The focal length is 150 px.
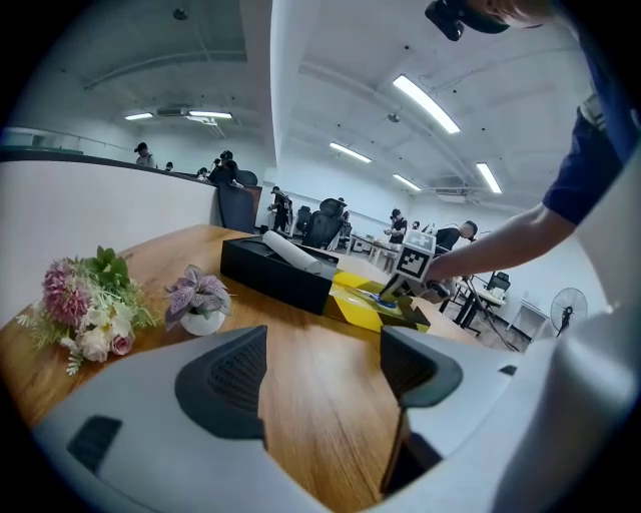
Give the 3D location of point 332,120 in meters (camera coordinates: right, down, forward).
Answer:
(0.237, -3.402, 3.043)

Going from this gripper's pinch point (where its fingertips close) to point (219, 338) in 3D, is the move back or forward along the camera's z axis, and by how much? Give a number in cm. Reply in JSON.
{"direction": "back", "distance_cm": 5.1}

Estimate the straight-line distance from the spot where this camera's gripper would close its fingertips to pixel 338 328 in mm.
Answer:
180

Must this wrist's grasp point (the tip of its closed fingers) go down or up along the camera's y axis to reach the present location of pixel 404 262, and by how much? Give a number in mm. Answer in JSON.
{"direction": "up", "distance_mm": 42}

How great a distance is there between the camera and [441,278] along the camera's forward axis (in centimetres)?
26.2

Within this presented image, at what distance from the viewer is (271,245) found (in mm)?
349

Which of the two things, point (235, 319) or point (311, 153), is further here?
point (311, 153)

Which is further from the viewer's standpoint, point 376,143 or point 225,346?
point 376,143

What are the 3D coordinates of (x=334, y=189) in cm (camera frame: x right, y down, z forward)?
(38.1, -221.0, 477.8)

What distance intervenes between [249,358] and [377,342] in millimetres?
261

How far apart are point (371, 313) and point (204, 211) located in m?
0.898

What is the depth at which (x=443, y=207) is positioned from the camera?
166.09 inches

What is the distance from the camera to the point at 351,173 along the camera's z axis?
15.542 ft

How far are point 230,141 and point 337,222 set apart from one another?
15.403 feet

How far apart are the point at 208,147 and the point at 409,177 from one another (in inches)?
260.40

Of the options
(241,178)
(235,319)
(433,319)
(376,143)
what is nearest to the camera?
(235,319)

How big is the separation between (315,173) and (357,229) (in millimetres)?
2366

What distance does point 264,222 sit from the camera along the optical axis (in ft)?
15.161

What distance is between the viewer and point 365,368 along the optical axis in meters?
0.192

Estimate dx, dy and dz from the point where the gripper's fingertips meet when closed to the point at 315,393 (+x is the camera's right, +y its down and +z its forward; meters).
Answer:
(-0.016, 0.105, 0.030)

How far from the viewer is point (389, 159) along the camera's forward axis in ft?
13.584

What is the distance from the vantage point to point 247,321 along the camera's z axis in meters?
0.216

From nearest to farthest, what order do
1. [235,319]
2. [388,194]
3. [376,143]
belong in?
[235,319] → [376,143] → [388,194]

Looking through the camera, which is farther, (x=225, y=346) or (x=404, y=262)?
(x=404, y=262)

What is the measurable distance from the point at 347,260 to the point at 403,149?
4.435 metres

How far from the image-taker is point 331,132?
140.16 inches

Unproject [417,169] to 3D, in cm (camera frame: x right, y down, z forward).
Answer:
(310.0, -284.3, 410.3)
